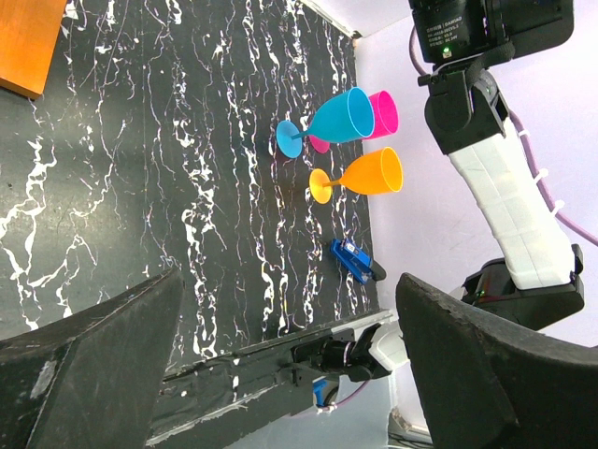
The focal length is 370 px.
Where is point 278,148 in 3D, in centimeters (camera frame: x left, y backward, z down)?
(2.6, -69.0, -14.8)

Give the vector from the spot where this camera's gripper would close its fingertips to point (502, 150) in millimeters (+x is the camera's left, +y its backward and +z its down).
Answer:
(-204, -200, -93)

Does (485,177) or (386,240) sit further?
(386,240)

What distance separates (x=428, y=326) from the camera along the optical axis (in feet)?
0.360

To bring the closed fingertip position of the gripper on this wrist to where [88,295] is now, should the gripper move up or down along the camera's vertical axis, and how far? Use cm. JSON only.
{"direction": "down", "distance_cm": 5.8}

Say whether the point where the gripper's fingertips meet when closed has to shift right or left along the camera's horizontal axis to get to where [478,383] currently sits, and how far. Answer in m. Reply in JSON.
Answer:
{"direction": "right", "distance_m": 0.043}

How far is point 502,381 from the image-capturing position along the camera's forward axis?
71 mm

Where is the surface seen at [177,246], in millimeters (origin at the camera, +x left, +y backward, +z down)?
(159, -505, 27)

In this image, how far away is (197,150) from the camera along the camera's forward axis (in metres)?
0.549

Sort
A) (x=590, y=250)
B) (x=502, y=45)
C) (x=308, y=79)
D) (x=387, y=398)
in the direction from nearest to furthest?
(x=502, y=45) < (x=590, y=250) < (x=308, y=79) < (x=387, y=398)

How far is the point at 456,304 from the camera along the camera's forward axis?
0.334 feet

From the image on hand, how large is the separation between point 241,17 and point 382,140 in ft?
1.554

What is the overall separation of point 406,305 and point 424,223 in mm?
800

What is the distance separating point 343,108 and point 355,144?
336mm

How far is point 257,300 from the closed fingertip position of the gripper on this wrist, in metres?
0.472

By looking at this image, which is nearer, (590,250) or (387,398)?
(590,250)

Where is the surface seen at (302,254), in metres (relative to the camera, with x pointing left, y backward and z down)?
(-0.019, -0.706, 0.054)

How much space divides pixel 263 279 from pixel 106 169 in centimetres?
29.9

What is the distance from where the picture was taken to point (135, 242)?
1.509ft

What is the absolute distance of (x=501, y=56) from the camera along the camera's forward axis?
31.5 cm

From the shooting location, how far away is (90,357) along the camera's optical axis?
8.0 centimetres

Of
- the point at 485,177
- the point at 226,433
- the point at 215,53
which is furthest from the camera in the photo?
the point at 215,53

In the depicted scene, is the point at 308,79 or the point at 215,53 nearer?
the point at 215,53

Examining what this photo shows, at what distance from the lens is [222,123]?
592 millimetres

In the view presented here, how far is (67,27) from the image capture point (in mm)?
427

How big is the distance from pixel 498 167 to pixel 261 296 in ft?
1.314

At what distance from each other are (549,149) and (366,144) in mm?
406
